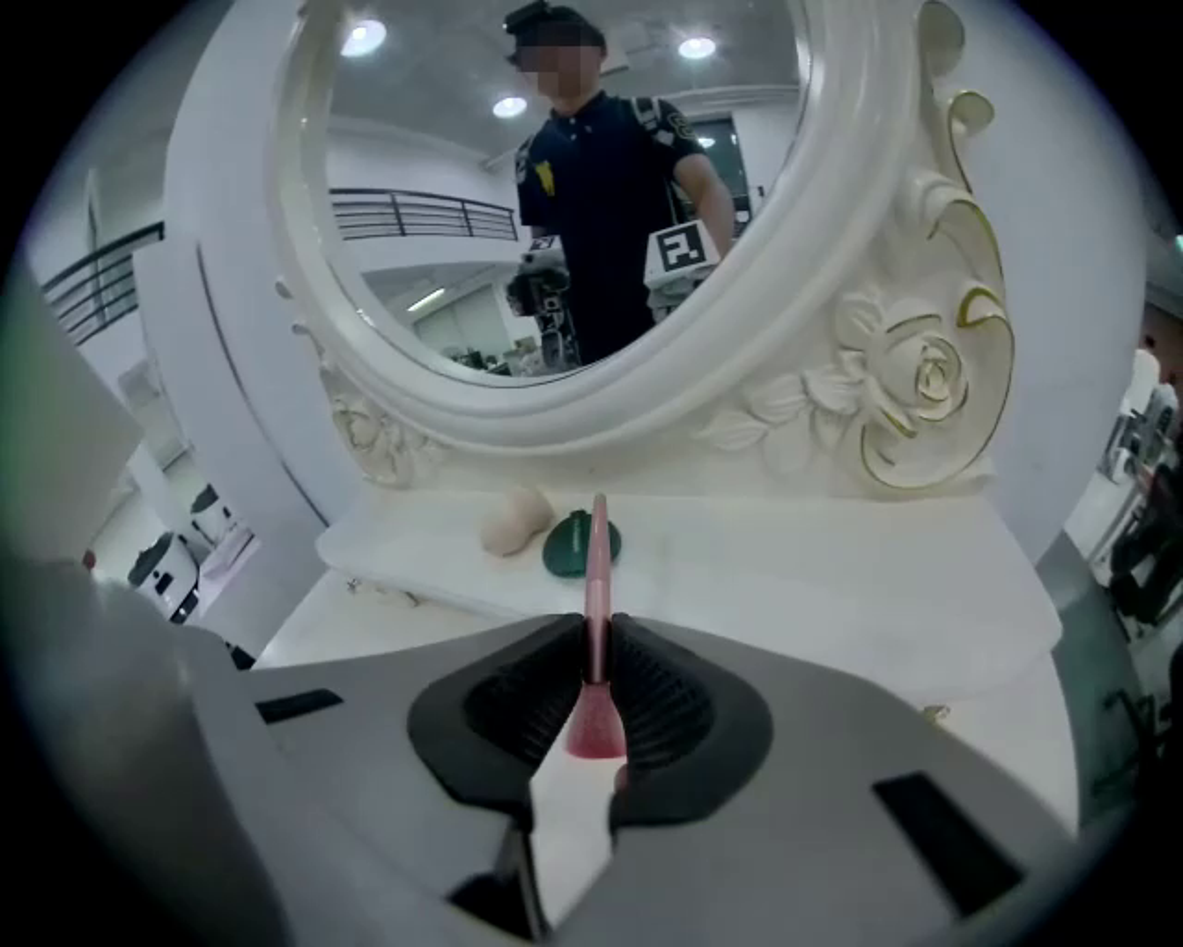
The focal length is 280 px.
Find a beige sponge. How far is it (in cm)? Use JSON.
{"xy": [518, 518], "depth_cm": 19.1}
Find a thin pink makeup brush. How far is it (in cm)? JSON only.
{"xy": [594, 565], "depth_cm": 12.7}
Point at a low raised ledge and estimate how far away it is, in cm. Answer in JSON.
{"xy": [834, 576], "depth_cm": 12.6}
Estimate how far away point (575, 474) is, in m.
0.231
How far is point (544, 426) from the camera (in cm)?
18.8
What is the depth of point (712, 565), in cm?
15.7
